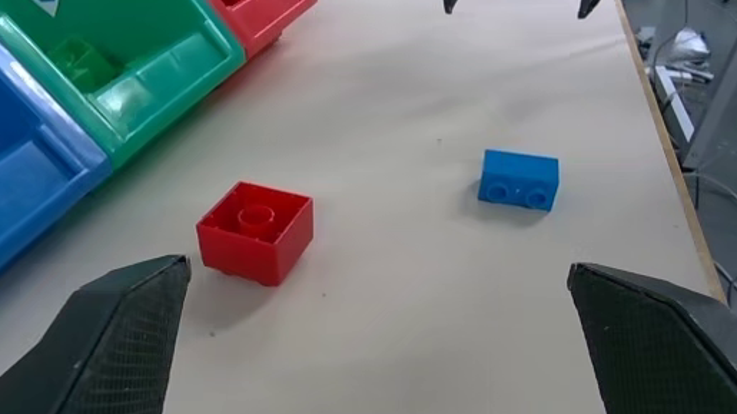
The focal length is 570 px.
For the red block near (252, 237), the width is 0.04 metres.
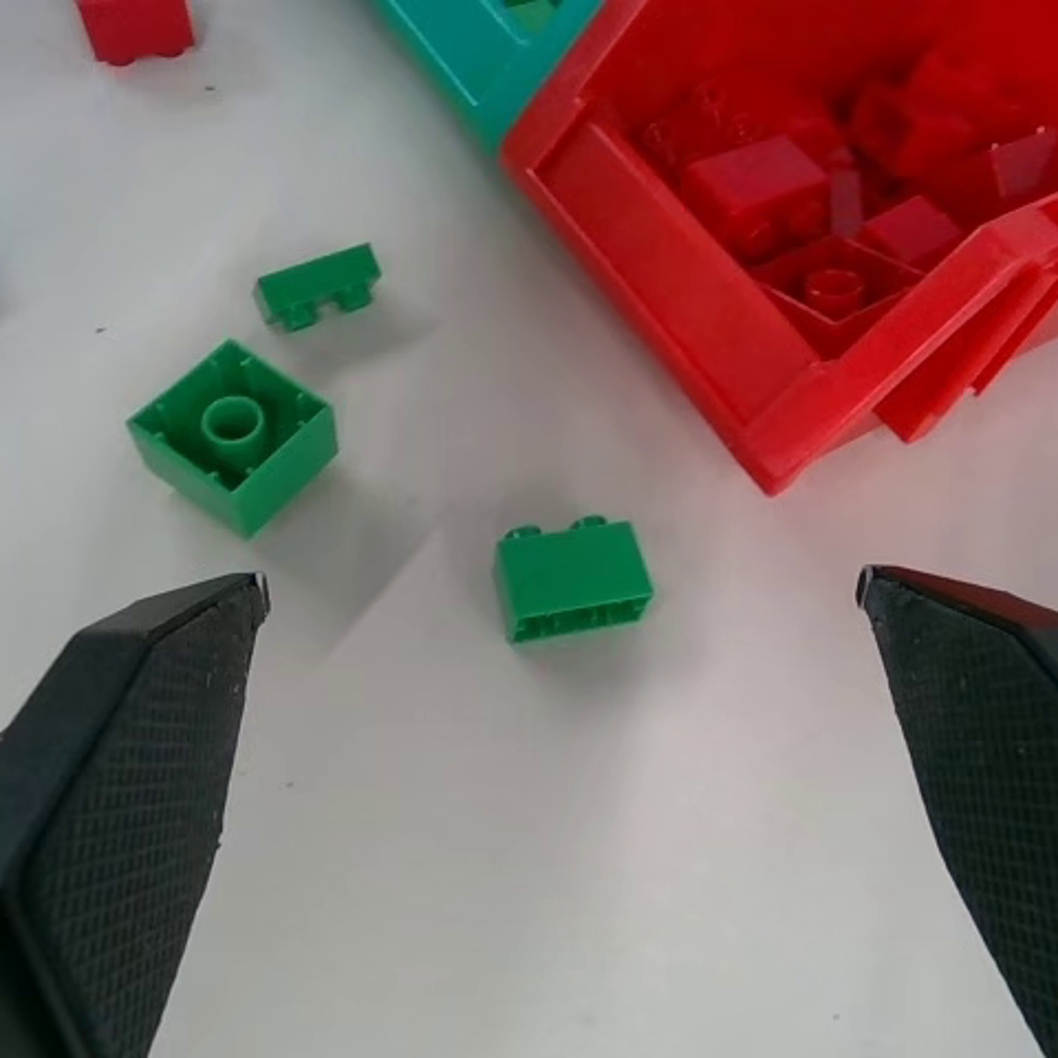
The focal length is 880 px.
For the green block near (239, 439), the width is 0.04 metres.
